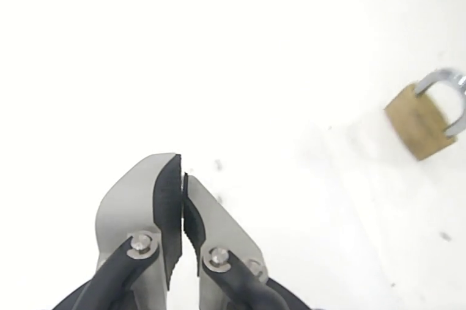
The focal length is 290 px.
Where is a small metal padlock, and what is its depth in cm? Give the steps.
Pixel: (414, 116)
Edge pixels: (419, 82), (454, 141)
Span in the image = sqrt((454 - 419)**2 + (141 - 82)**2) = 69 px
Actual span ~ 4.1 cm
Depth = focal length * actual span / span in the image = 290 * 4.1 / 69 = 17.2 cm
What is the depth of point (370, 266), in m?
0.19
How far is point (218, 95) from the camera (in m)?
0.24
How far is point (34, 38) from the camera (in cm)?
28.6
